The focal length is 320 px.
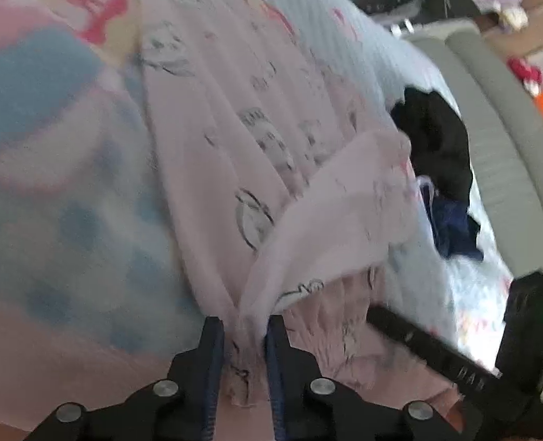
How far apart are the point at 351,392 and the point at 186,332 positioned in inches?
2.55

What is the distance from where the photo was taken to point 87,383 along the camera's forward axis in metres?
0.08

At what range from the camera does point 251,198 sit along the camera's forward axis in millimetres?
154

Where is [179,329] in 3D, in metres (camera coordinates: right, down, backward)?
(-0.033, 0.040, -0.110)

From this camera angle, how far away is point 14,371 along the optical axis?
59mm

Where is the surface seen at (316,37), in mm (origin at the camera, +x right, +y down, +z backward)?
(81, -309, -476)

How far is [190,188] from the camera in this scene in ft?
0.43

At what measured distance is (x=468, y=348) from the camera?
453 mm

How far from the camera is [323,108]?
11.56 inches

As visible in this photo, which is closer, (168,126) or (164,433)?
(164,433)

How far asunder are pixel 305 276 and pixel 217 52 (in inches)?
6.12

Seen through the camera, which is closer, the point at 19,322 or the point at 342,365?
the point at 19,322

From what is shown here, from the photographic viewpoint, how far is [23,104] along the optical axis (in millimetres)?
67

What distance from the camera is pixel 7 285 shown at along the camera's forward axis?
0.06 metres

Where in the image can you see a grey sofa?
[526,149]

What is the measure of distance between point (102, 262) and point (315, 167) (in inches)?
6.41

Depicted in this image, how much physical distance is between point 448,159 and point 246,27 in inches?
21.69

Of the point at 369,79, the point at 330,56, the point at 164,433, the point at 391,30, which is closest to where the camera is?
the point at 164,433
